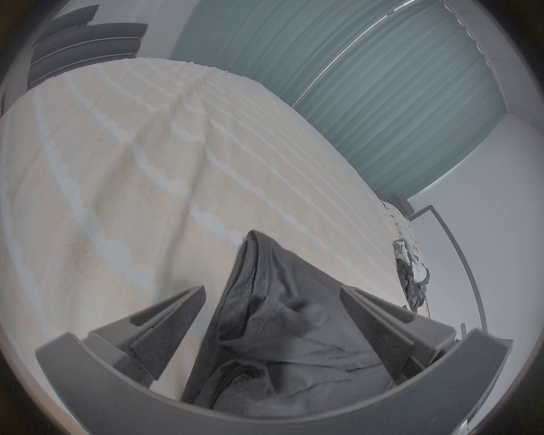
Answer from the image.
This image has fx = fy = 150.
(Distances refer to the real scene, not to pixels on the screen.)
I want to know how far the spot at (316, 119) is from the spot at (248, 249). 58.1 in
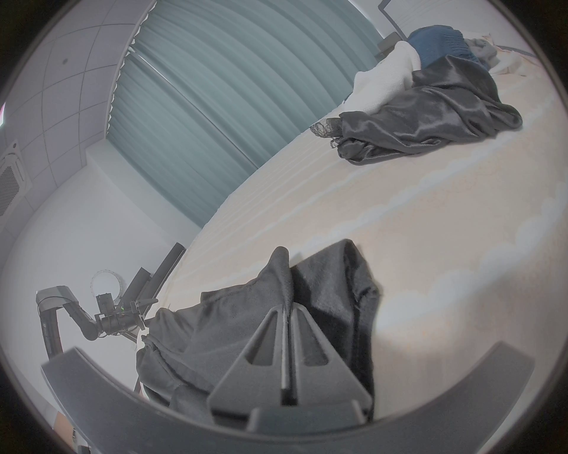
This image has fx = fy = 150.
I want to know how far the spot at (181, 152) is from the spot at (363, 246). 82.6 in
